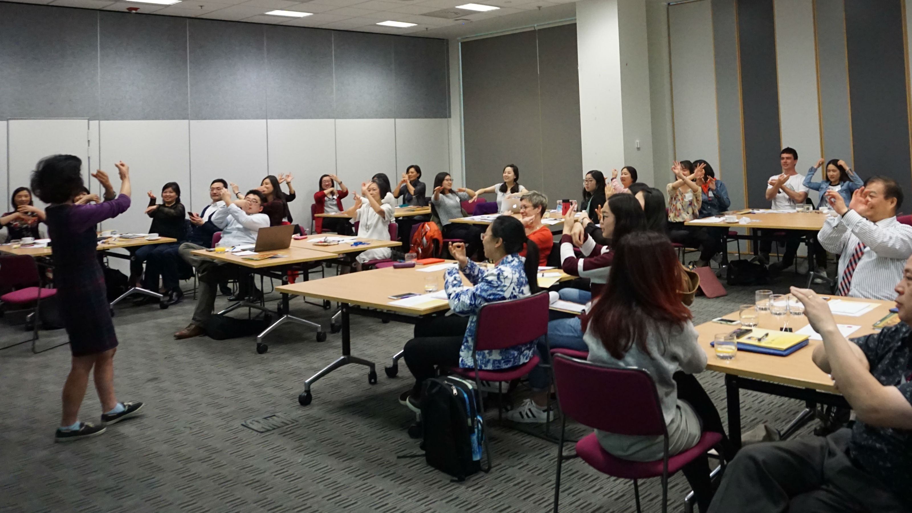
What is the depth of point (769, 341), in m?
2.893
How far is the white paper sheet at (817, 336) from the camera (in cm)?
296.7
